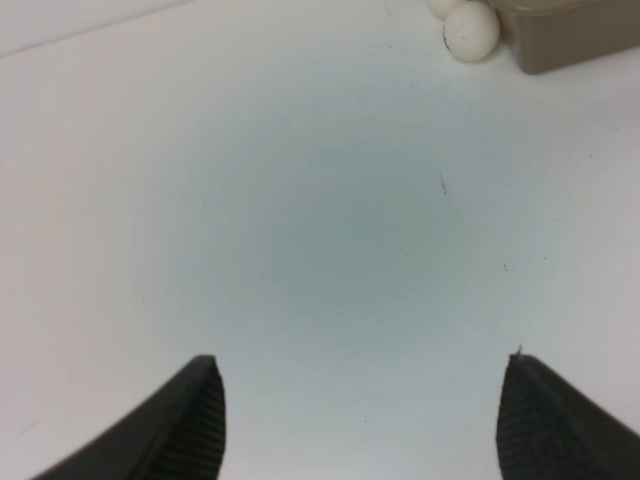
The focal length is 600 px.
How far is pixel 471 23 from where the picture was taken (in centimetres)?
40.9

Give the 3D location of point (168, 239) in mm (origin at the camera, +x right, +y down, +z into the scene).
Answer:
(-103, -1, 414)

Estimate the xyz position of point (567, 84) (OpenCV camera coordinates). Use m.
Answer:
(0.170, -0.108, 0.411)

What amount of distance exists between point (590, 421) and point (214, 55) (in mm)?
464

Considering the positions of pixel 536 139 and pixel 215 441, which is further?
pixel 536 139

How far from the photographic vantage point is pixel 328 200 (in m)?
0.404

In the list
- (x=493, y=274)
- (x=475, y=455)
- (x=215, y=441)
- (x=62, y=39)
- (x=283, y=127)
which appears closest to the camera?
(x=215, y=441)

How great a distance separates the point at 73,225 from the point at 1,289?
6.3 centimetres

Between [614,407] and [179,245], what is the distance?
280 mm

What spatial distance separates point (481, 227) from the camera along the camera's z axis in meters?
0.370

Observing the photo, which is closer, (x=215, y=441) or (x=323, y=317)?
(x=215, y=441)

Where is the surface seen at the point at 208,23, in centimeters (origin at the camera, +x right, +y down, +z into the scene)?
(-9.4, -18.4, 51.9)

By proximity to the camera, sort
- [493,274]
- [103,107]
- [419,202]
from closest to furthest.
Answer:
1. [493,274]
2. [419,202]
3. [103,107]

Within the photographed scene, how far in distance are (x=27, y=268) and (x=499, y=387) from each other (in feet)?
1.053

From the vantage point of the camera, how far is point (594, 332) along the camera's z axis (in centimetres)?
32.4

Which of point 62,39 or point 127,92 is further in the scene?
point 62,39

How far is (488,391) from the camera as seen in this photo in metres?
0.320

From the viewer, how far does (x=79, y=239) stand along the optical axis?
0.429m

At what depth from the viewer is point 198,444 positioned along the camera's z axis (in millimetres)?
101

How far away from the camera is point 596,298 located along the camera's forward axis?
0.333 metres

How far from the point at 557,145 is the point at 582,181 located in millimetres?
31

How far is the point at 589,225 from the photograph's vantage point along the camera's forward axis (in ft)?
1.169

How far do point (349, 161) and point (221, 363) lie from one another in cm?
16.0
